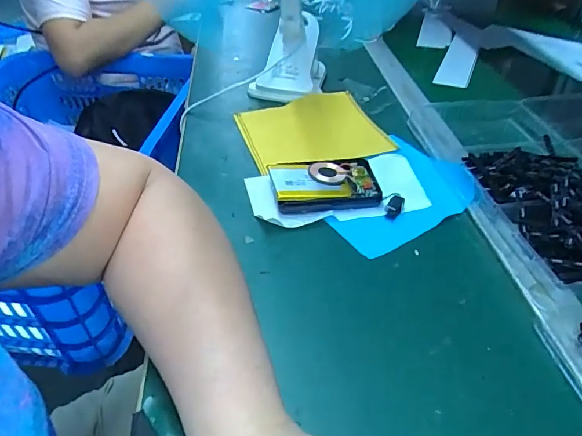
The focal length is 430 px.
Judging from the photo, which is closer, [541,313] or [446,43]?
[541,313]

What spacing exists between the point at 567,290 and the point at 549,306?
0.062 feet

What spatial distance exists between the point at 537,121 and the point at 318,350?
1.554ft

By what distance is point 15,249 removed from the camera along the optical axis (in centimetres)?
23.3

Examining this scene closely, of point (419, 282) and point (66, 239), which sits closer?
point (66, 239)

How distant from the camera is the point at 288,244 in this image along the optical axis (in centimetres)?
39.7

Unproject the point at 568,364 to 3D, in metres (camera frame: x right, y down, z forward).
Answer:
(0.199, 0.105, 0.308)

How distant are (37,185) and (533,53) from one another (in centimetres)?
89.0

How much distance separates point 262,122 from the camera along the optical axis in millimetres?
584

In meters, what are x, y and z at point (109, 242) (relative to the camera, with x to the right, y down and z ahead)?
(-0.122, 0.017, 0.291)

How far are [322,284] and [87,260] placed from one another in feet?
0.59

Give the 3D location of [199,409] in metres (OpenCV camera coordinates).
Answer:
(-0.049, 0.102, 0.230)

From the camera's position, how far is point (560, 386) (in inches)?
11.80

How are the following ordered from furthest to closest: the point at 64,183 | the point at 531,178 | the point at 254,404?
the point at 531,178 > the point at 64,183 > the point at 254,404

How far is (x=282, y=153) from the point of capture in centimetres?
58.4

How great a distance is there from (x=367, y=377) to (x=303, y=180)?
0.21 meters

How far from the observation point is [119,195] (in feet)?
1.00

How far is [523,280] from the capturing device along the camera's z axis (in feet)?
1.19

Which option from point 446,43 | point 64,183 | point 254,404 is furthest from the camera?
point 446,43

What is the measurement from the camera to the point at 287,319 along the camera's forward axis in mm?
343

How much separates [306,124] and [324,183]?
0.16m

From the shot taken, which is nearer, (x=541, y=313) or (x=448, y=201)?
(x=541, y=313)

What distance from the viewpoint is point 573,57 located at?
2.706 feet
